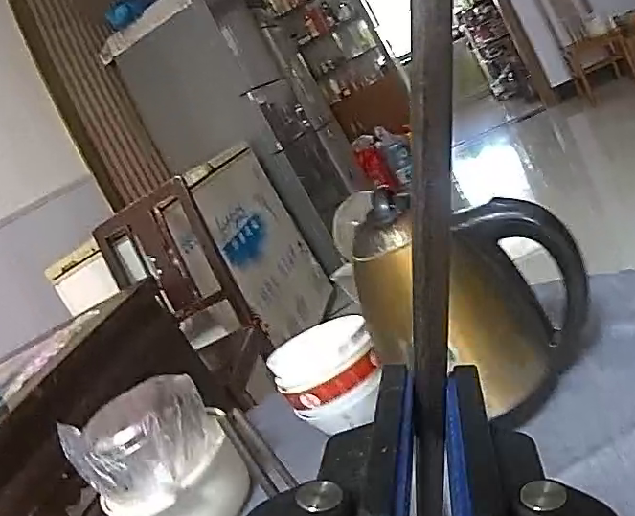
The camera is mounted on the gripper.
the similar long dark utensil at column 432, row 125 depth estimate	0.3 feet
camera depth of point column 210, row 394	3.6 feet
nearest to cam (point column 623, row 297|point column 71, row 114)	Point column 623, row 297
